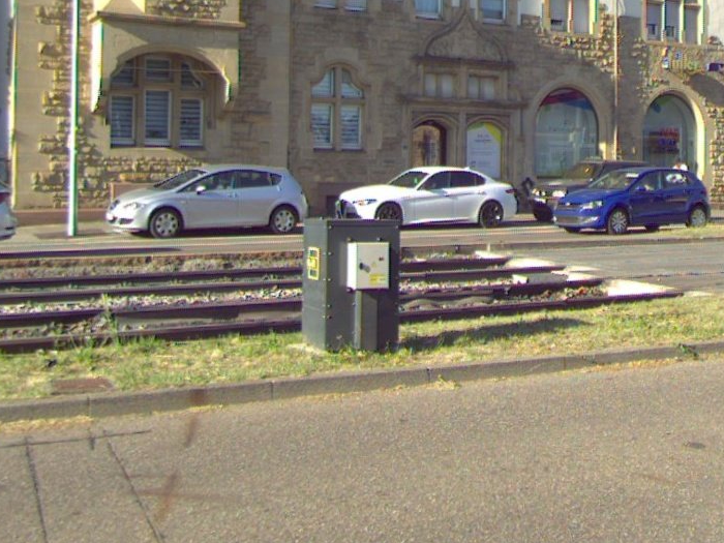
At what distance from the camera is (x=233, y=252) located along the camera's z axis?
49.1ft

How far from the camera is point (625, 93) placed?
3183cm

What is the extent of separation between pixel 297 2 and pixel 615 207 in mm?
10656

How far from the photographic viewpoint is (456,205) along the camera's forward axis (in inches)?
979

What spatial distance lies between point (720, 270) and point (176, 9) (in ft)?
52.7

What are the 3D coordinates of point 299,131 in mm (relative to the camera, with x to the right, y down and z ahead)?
(-1639, -3587, 27416)

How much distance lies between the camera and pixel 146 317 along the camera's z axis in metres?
10.3

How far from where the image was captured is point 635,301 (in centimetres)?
914

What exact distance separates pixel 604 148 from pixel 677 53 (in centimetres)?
423

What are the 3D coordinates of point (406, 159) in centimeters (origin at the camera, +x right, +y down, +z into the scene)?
(131, -307, 2903)

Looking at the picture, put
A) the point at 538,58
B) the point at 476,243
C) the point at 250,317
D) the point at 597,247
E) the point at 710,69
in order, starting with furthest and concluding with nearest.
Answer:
the point at 710,69, the point at 538,58, the point at 476,243, the point at 597,247, the point at 250,317

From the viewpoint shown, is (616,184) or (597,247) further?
(616,184)

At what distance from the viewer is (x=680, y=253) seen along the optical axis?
14.4 meters

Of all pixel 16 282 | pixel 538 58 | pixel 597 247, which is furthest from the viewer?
pixel 538 58

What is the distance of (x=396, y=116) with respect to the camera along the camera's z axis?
93.7ft

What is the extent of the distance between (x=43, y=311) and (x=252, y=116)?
17008 mm

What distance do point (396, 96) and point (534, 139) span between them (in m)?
5.36

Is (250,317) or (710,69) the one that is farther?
(710,69)

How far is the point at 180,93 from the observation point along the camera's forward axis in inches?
1040

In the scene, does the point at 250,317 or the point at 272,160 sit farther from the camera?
the point at 272,160

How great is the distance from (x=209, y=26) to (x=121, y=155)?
12.0 feet

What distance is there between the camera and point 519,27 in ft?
98.3

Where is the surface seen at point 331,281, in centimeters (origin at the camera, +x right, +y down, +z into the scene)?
(-19, 6, 702)
